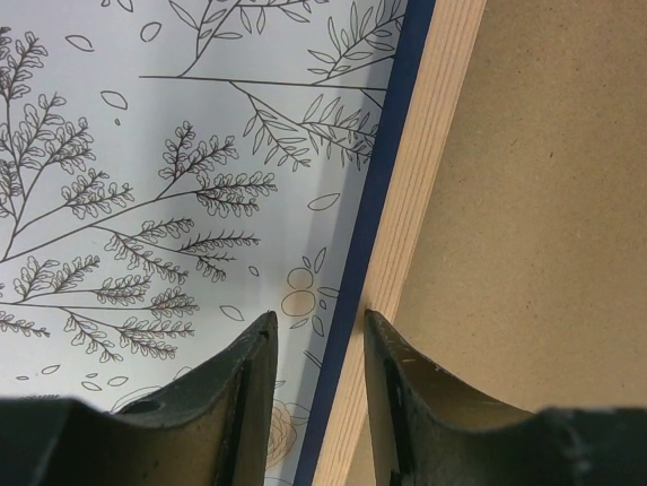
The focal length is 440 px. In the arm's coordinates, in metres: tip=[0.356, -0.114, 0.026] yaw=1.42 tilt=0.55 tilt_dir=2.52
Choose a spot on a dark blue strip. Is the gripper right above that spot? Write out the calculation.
Dark blue strip: pixel (347, 313)
Spot straight below the gripper: (307, 303)
Offset right in the picture ≈ 0.011 m
Offset up in the picture ≈ 0.001 m
Picture right, in the arm's axes = (cos(yaw), sin(yaw)) = (cos(1.42), sin(1.42)) = (0.150, 0.989)
Picture up, in the arm's axes = (-sin(yaw), cos(yaw)) = (-0.989, 0.150)
Move = offset right × picture right + offset up × picture up = 0.011 × (0.150, 0.989) + 0.001 × (-0.989, 0.150) = (0.001, 0.011) m
Target = tip + move = (0.356, -0.114) + (0.001, 0.011) = (0.357, -0.103) m
Distance to move = √(0.001² + 0.011²) = 0.011 m
Lined up (within 0.02 m)? 0.011 < 0.02, so yes
